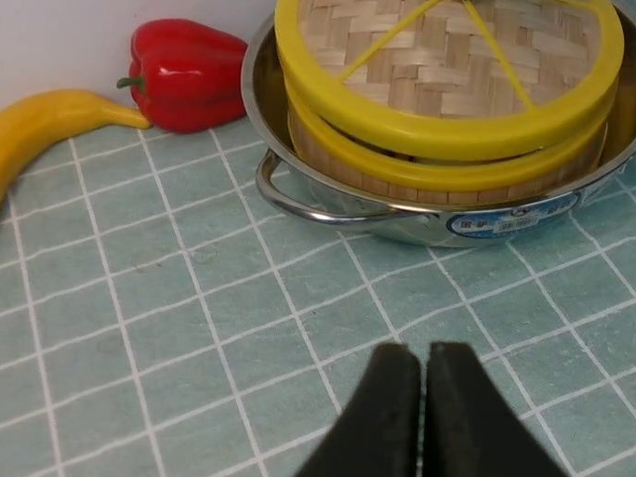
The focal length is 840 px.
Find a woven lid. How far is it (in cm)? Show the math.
Location: (451, 78)
Edge pixels: (277, 3), (612, 85)
Size in the image = sqrt((612 - 277)**2 + (85 - 3)**2) = 345 px
Real size ~ 21.1 cm
Depth = focal length * real size / size in the image = 840 * 21.1 / 345 = 51.4 cm
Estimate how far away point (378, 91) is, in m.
0.472
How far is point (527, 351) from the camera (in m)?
0.477
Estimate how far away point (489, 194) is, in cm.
47.9
